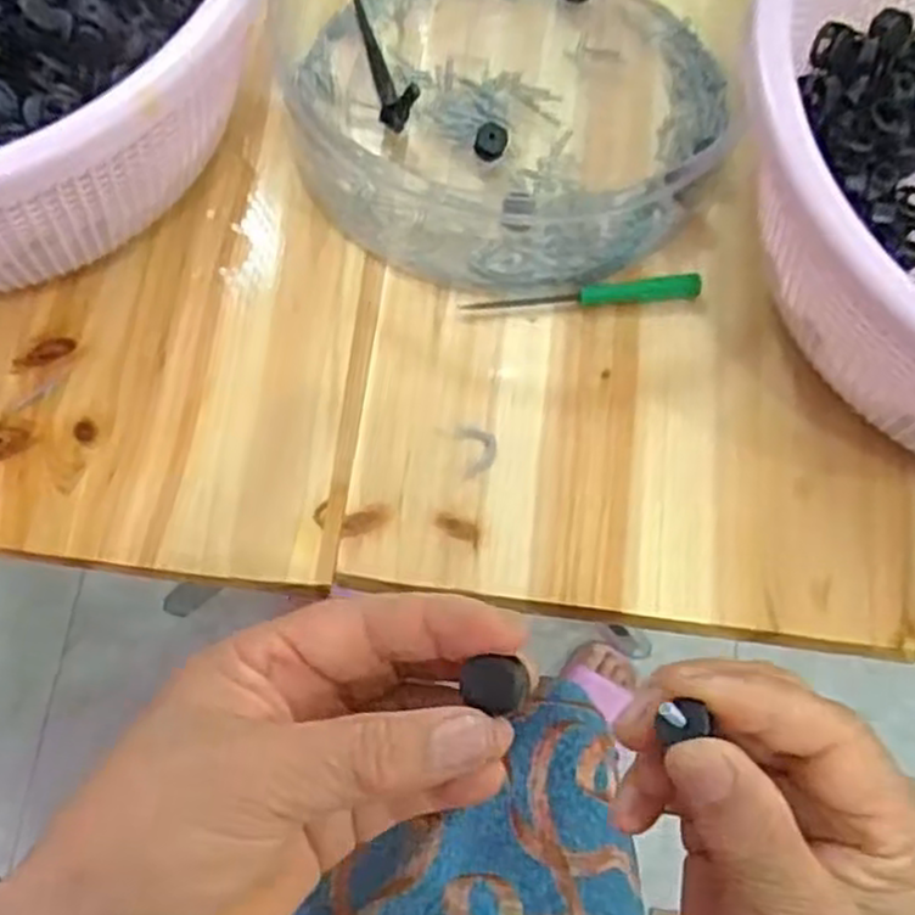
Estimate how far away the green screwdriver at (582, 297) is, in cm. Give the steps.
Edges: (460, 305), (703, 286)
True size parallel to the image plane ≈ 10.0 cm
Apparent size = sqrt((703 - 460)^2 + (305 - 286)^2) = 244 px
Focal length ≈ 940 px
Depth = focal length * true size / apparent size = 940 * 10.0 / 244 = 38.5 cm
